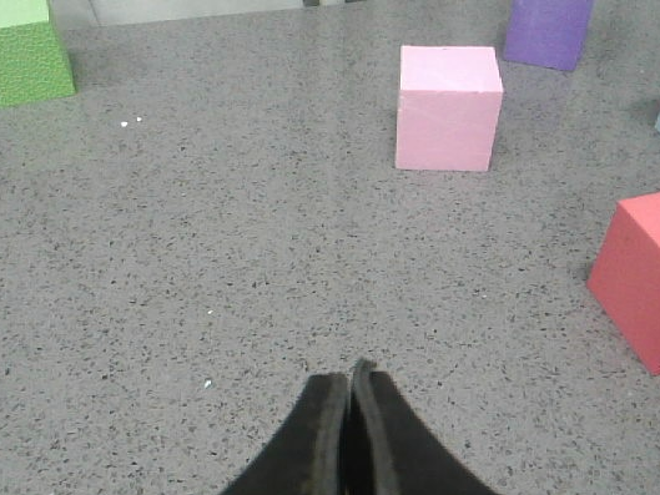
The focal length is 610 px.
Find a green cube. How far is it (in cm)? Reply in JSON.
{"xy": [10, 36], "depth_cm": 44.6}
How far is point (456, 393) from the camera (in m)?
0.288
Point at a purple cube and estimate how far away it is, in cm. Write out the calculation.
Position in the image: (548, 30)
Edge pixels: (510, 23), (585, 36)
Apparent size = √((585 - 510)² + (36 - 23)²) = 76 px
Real size ≈ 5.9 cm
Distance = focal length · real size / apparent size = 610 · 5.9 / 76 = 47.4 cm
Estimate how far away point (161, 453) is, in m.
0.269
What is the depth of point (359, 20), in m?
0.584
